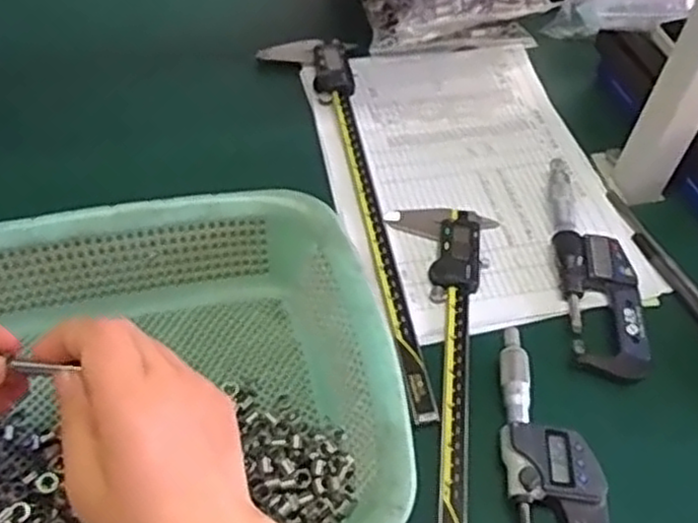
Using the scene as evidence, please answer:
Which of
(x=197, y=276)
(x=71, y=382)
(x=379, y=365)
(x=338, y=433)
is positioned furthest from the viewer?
(x=197, y=276)

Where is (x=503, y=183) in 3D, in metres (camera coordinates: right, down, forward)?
(0.123, -0.062, 0.588)

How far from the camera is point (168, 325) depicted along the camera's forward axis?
48.0 centimetres

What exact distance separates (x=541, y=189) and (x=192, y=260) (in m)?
0.283

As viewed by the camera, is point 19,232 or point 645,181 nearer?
point 19,232

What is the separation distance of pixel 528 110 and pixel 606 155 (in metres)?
0.078

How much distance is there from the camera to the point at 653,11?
59.3 centimetres

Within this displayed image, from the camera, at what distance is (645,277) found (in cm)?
53.0

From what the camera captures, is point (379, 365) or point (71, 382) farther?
point (379, 365)

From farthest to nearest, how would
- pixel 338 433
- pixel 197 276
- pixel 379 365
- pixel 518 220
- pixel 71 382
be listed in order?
pixel 518 220, pixel 197 276, pixel 338 433, pixel 379 365, pixel 71 382

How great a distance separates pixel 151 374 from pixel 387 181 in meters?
0.312

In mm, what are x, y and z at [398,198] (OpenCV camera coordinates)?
(38, -49, 574)

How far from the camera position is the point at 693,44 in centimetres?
48.1

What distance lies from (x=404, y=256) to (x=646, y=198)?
20.6 centimetres

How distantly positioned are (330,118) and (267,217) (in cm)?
19.9

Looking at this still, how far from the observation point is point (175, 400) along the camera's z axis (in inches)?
12.58

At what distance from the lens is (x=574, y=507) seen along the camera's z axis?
0.428m

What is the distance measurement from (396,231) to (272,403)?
170 millimetres

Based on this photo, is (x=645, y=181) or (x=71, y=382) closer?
(x=71, y=382)

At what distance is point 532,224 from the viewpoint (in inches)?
22.19

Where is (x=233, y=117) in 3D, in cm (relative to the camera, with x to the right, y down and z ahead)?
(-10.4, -13.0, 66.5)

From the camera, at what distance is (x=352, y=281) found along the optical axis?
0.428 metres

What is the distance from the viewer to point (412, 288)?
52.3cm
